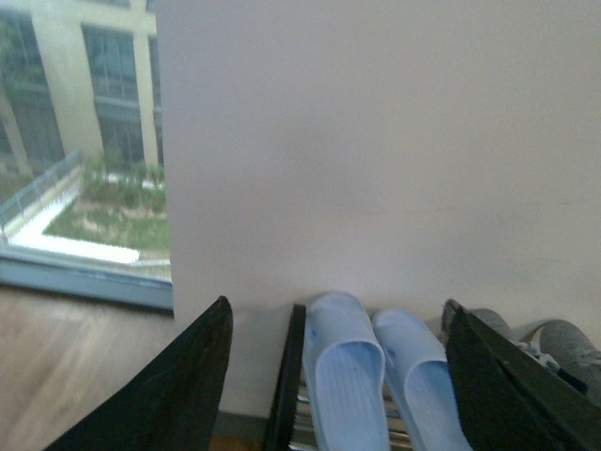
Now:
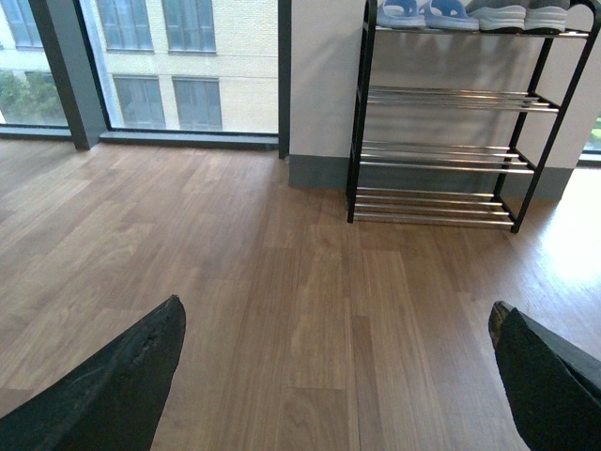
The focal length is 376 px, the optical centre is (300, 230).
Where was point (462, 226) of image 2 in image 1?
hidden
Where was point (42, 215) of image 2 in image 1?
out of view
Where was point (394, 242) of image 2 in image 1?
hidden
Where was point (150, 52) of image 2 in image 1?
[126, 7]
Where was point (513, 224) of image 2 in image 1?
hidden
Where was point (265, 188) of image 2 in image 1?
hidden
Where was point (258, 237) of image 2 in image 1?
hidden
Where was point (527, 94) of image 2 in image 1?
hidden
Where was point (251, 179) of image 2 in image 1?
hidden
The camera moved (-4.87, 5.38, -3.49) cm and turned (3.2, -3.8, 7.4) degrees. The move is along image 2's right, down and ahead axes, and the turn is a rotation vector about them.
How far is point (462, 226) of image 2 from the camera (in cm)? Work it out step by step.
In image 1: hidden, so can't triangulate
Estimated depth ≈ 109.5 cm
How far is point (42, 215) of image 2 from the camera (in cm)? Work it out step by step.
In image 1: out of view, so can't triangulate
Estimated depth ≈ 112.2 cm
